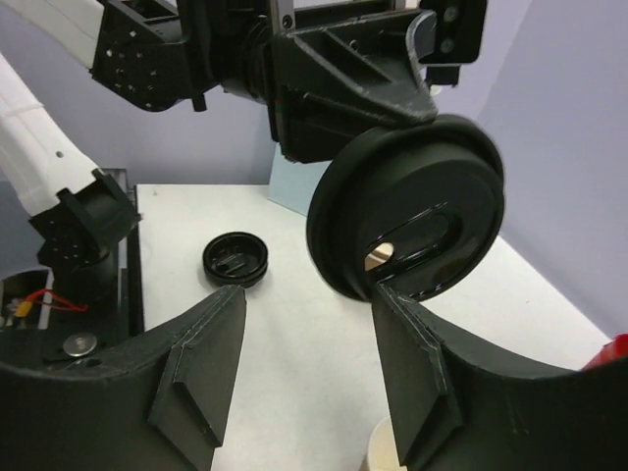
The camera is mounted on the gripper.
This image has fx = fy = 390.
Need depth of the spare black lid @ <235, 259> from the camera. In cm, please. 53.0 centimetres
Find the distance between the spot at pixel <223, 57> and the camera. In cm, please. 26.6 centimetres
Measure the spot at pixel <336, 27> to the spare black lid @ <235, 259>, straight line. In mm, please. 388 millimetres
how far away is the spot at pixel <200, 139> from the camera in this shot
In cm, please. 70.2 centimetres
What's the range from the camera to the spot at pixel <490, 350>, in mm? 86 millimetres
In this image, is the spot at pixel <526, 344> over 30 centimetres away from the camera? Yes
